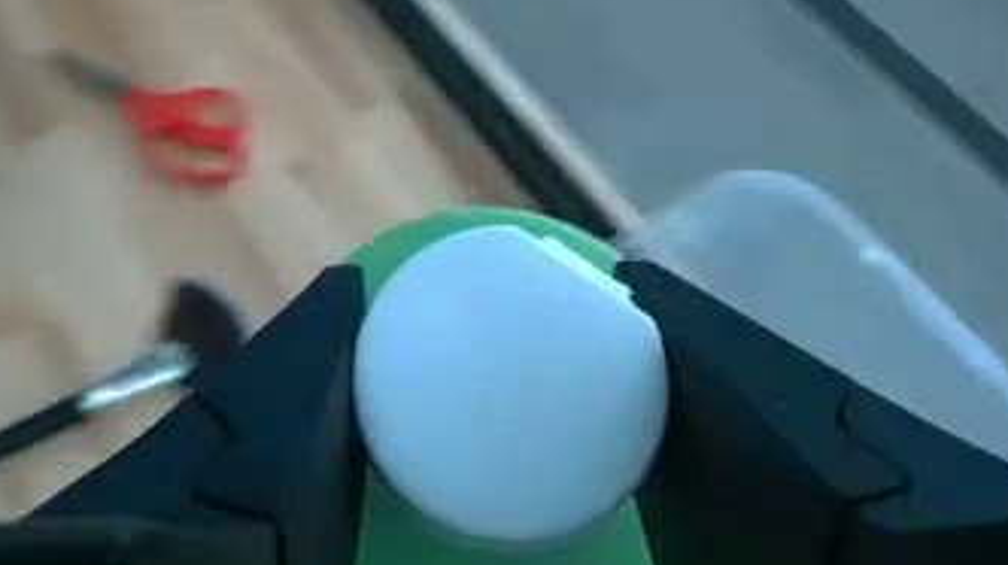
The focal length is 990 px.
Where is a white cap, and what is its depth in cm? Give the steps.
Position in the image: (514, 390)
Edges: (373, 299), (641, 478)
Size in pixels = sqrt((641 - 373)^2 + (478 - 299)^2) = 322 px
Physical size ≈ 2.7 cm
Distance = focal length * physical size / size in pixels = 990 * 2.7 / 322 = 8.3 cm
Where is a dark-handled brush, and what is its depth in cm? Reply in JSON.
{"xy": [201, 335], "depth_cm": 45.6}
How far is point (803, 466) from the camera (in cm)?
6.7
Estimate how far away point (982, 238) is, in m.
1.53
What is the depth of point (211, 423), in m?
0.07
